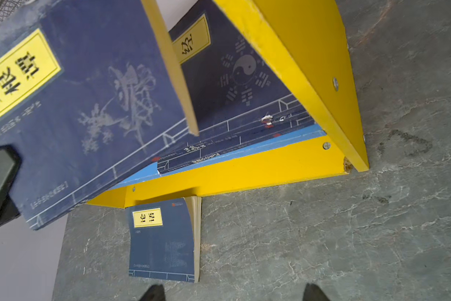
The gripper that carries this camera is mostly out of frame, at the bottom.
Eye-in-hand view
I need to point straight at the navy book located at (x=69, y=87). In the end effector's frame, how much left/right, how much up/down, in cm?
11.4 cm to the left, 5.3 cm up
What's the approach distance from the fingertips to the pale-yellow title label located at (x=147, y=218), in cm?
32.2 cm
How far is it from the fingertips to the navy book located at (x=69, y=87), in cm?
16.8 cm
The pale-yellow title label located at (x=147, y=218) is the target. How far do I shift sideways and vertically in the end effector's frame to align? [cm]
16.8 cm to the left, 22.5 cm down
